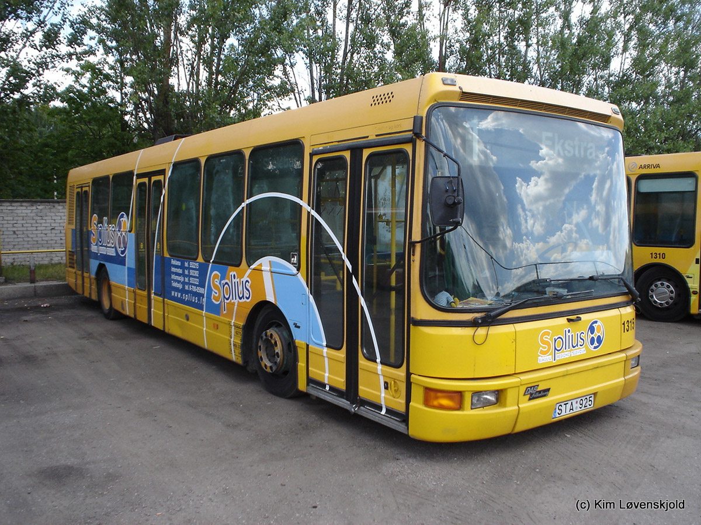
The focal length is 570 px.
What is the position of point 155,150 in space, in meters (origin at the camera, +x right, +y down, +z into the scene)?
(-3.06, -1.75, 8.93)

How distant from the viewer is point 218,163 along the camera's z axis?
7.14 meters

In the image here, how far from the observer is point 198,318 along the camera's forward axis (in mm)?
7535

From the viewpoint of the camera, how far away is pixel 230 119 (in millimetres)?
16500

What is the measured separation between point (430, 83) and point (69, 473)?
4013 mm

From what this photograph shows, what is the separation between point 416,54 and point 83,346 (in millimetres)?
12765

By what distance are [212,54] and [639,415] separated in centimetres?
1518

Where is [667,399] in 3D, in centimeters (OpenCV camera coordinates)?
(328, 142, 589)

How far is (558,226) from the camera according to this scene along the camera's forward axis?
452 centimetres

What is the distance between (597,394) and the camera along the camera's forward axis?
4715 millimetres

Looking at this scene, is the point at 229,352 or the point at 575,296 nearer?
the point at 575,296

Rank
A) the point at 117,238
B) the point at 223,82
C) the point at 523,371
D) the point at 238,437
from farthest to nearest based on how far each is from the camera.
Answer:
1. the point at 223,82
2. the point at 117,238
3. the point at 238,437
4. the point at 523,371

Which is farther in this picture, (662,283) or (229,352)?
(662,283)

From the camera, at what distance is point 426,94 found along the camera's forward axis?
4219mm

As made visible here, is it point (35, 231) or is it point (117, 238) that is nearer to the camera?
point (117, 238)

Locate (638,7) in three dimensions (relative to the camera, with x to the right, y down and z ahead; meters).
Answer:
(10.95, -9.70, 21.70)

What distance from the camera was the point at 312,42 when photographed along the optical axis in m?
16.4

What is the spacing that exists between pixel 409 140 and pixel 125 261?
698cm

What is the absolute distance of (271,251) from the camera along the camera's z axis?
6039mm

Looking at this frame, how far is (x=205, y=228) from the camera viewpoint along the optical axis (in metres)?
7.35

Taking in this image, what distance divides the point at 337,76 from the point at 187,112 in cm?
471

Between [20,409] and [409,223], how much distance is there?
14.7 feet

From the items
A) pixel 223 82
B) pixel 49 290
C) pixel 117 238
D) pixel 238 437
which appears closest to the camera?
pixel 238 437
